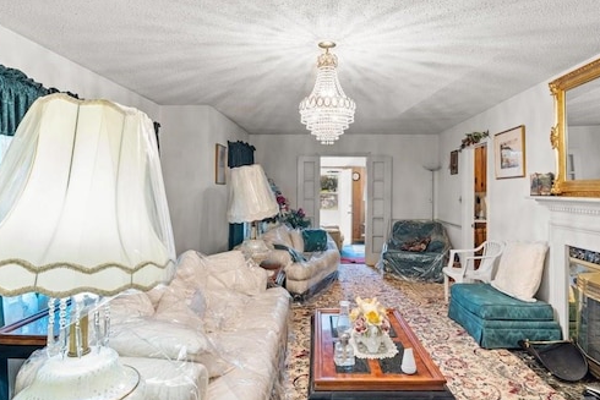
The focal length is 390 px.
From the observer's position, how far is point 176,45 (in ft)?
8.86

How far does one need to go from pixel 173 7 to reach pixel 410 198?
5.72 m

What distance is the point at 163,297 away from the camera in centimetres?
263

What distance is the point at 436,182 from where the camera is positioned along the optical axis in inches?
274

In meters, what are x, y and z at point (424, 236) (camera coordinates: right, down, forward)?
(2.07, 0.61, 6.30)

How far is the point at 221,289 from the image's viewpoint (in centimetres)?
325

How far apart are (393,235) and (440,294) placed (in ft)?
5.11

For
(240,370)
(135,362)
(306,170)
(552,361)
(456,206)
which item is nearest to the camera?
(135,362)

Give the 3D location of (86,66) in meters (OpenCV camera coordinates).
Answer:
(-1.69, -1.06, 3.15)

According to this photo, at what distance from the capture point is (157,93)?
401 cm

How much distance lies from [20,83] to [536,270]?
4.22m

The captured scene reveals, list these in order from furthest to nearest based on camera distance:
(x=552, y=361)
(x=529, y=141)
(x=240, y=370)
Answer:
(x=529, y=141) > (x=552, y=361) > (x=240, y=370)

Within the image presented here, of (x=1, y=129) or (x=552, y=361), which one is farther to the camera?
(x=552, y=361)

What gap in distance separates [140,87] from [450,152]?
15.6 ft

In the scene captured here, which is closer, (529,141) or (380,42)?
(380,42)

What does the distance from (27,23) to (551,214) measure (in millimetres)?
4221

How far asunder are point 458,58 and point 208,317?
2.64 m

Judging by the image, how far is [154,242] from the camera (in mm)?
979

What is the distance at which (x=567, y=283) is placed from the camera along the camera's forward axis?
125 inches

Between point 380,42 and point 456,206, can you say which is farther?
point 456,206

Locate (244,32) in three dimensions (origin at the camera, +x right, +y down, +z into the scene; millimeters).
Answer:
(-345, -1050, 2451)

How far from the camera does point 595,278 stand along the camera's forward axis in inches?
113

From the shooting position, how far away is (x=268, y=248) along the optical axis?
4.52 m
